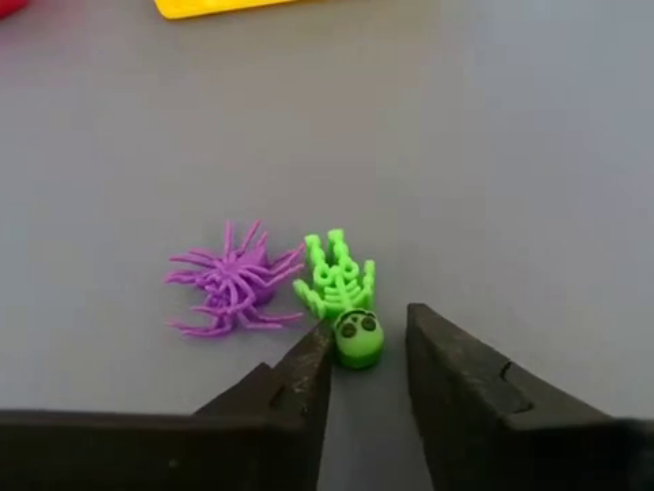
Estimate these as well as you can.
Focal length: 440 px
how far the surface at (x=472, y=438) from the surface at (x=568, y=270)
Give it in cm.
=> ~7.3 cm
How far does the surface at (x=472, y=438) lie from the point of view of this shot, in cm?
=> ~6.8 cm
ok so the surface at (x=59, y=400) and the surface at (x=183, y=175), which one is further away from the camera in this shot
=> the surface at (x=183, y=175)
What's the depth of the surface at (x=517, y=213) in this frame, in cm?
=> ~13.2 cm
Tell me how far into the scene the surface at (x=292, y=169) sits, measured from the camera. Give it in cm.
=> ~14.0 cm
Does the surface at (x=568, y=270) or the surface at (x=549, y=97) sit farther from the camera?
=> the surface at (x=549, y=97)
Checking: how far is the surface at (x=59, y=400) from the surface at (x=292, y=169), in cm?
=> ~8.8 cm
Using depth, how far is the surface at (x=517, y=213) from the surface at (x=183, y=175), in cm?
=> ~10.2 cm
